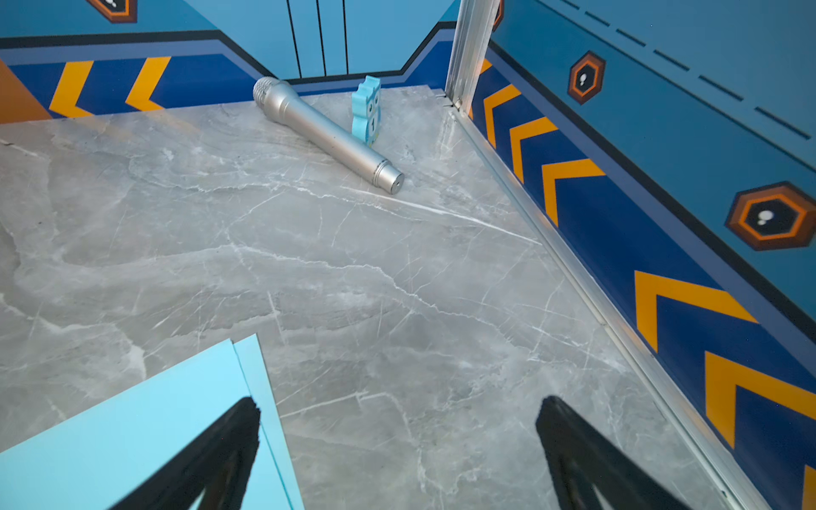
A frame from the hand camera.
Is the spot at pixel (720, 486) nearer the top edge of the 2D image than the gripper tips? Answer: No.
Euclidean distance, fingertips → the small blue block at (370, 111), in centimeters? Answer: Distance is 32.4 centimeters.
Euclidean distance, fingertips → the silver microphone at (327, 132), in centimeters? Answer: Distance is 31.8 centimeters.
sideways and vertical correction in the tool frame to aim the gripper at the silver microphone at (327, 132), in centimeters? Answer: Move the gripper 9.0 centimeters left and 5.1 centimeters up.
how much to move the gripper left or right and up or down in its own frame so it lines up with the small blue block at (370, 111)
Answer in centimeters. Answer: To center the small blue block at (370, 111) on the tool axis, the gripper moves 3.7 centimeters left and 7.3 centimeters up.
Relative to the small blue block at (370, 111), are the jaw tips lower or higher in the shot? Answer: In the shot, the jaw tips appear lower than the small blue block at (370, 111).
